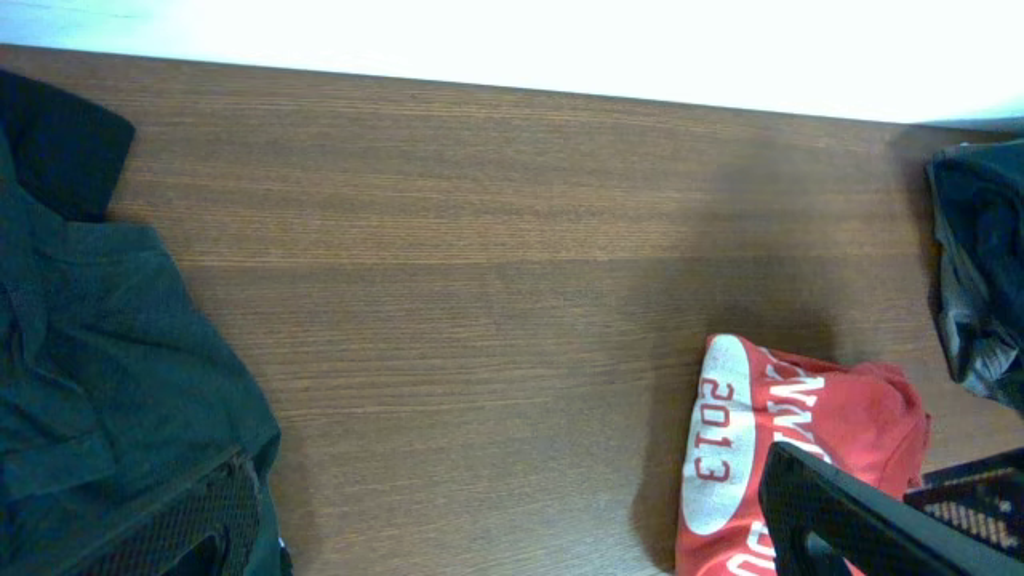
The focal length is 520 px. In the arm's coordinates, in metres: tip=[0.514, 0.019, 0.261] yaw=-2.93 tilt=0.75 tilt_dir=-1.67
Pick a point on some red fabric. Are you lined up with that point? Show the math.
Red fabric: pixel (773, 394)
Spot straight below the gripper: (396, 434)
Offset right in the picture ≈ 0.259 m
Offset up in the picture ≈ 0.029 m
Picture right, in the arm's axes = (cos(yaw), sin(yaw)) = (cos(-2.93), sin(-2.93)) = (-0.978, -0.210)
Picture up, in the arm's axes = (-sin(yaw), cos(yaw)) = (0.210, -0.978)
Move = offset right × picture right + offset up × picture up = 0.259 × (-0.978, -0.210) + 0.029 × (0.210, -0.978) = (-0.247, -0.083) m
Target = tip + move = (0.514, 0.019) + (-0.247, -0.083) = (0.267, -0.064) m
Length of the move = √((-0.247)² + (-0.083)²) = 0.261 m
Lined up (within 0.02 m)? 0.261 ≥ 0.02, so no
